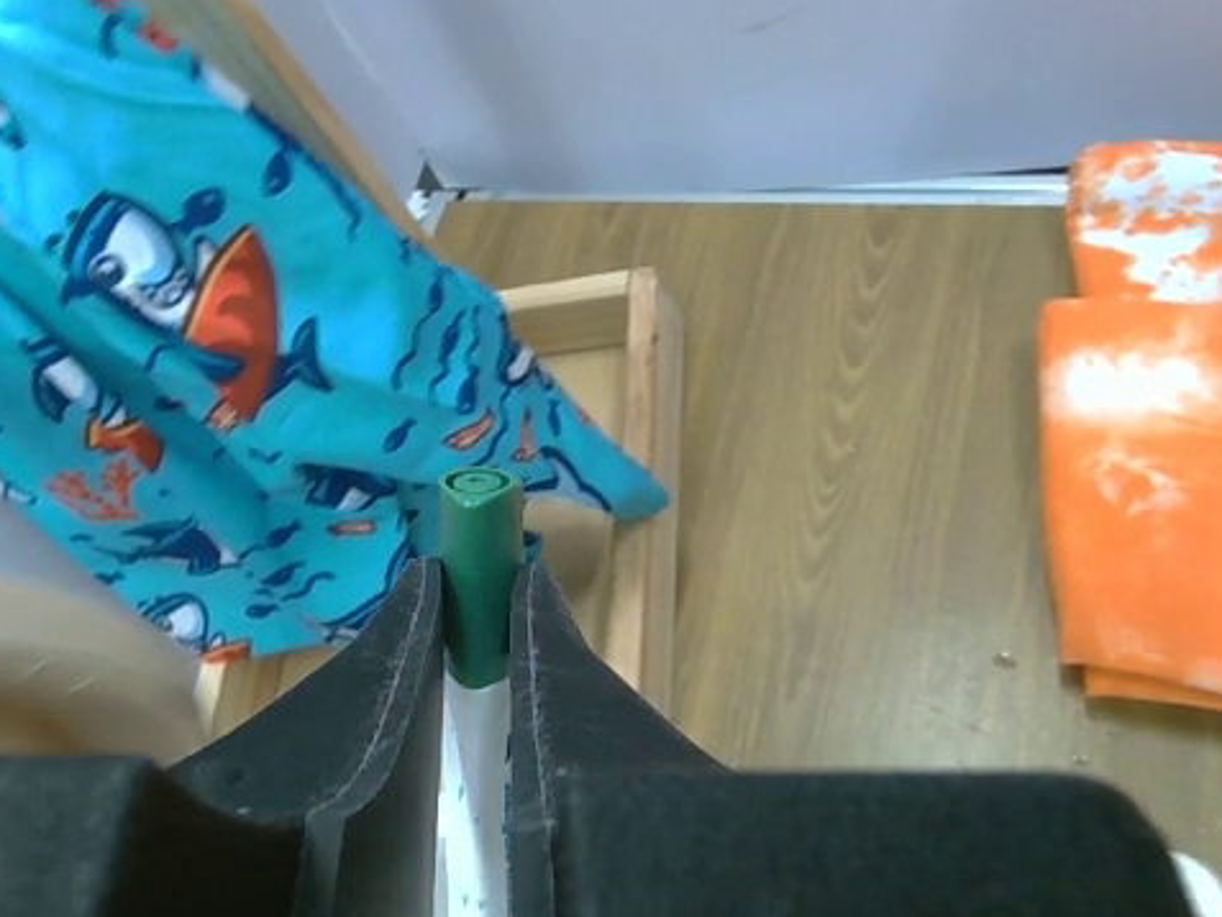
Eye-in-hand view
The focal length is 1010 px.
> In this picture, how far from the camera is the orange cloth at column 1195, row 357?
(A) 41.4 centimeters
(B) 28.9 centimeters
A
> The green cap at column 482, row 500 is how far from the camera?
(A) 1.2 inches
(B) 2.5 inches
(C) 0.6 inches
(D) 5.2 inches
D
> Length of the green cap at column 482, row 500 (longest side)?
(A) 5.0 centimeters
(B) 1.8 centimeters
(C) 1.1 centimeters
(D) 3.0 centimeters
D
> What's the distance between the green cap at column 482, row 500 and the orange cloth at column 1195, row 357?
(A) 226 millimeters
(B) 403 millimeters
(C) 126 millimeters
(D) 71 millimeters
B
